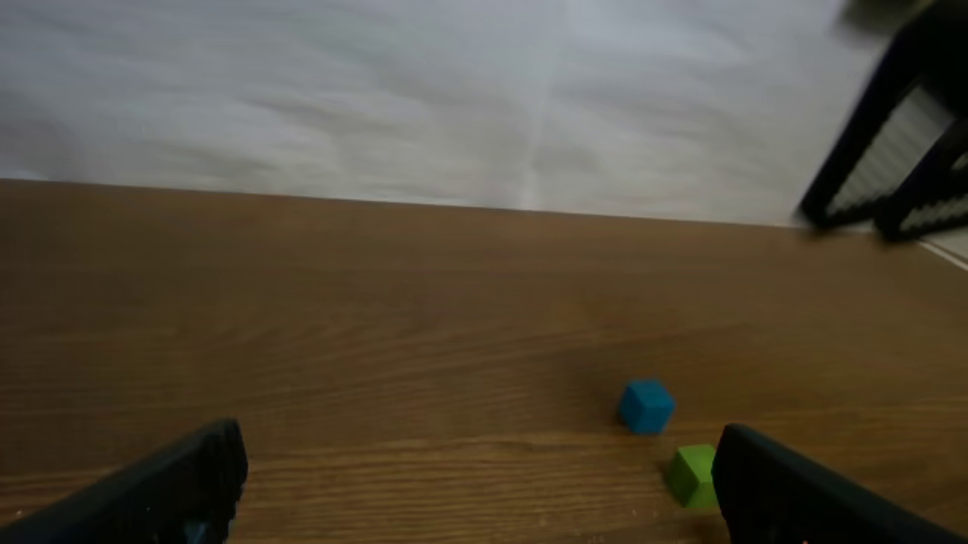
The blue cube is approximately 3.6cm in width.
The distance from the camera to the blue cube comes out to 34.3cm.
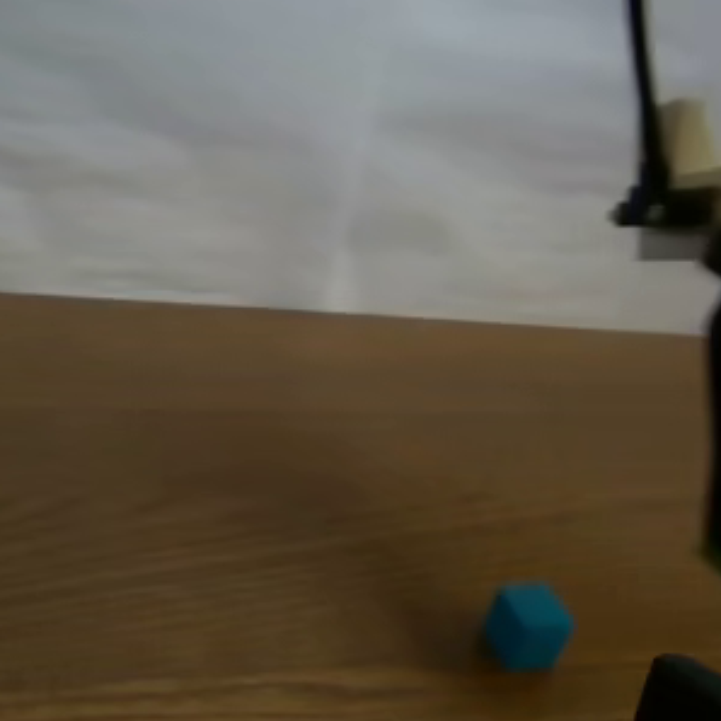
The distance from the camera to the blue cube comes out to 34.3cm.
